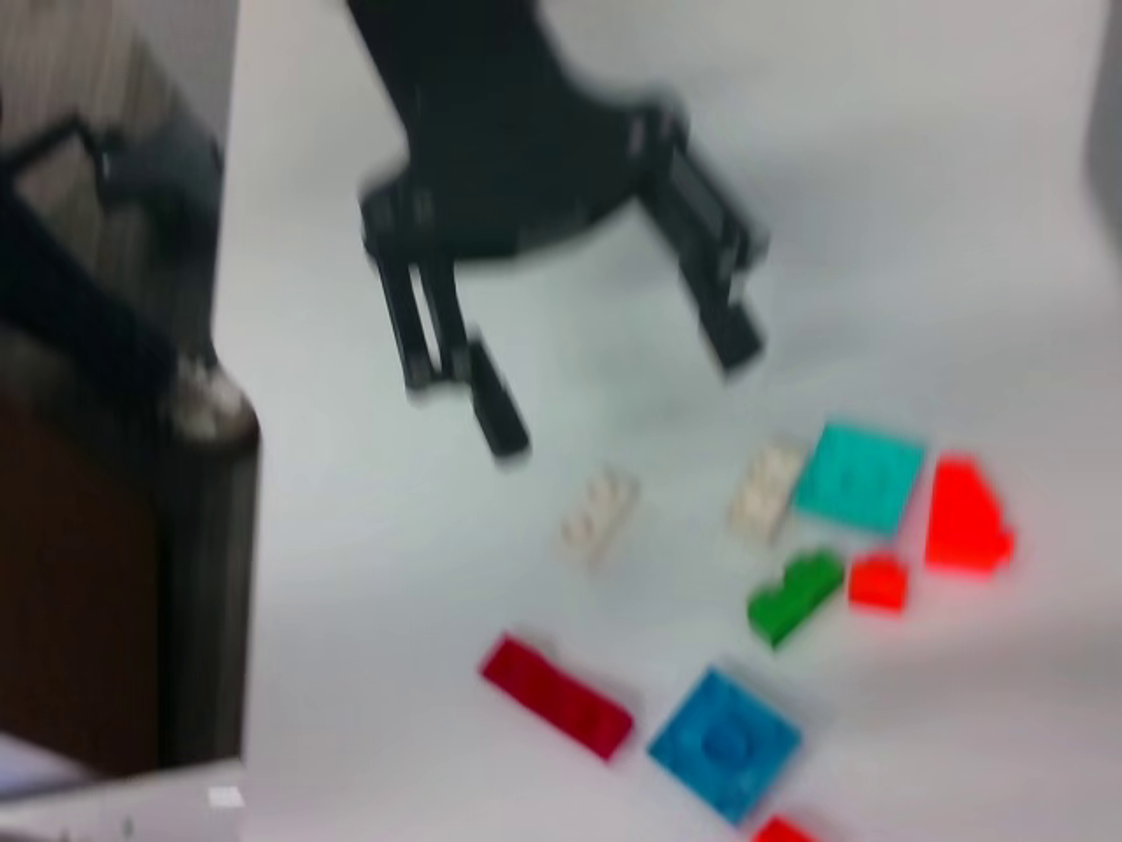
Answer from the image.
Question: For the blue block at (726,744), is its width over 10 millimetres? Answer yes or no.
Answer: yes

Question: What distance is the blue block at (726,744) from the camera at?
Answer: 28.6 centimetres

